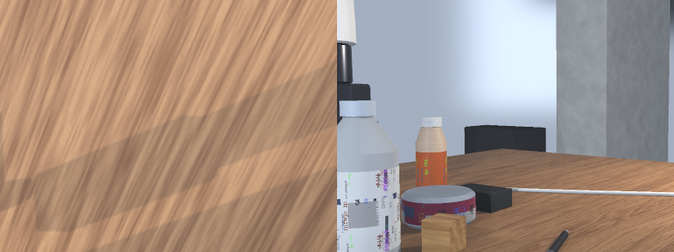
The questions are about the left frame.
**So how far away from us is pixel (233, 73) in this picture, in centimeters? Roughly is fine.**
That's 10 centimeters.

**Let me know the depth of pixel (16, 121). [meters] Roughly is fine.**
I'd estimate 0.11 meters.

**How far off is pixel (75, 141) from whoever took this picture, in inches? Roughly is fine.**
It's roughly 4 inches from the lens.

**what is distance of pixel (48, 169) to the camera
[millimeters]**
About 109 millimeters from the camera.

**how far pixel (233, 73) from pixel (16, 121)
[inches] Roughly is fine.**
Best guess: 2 inches.

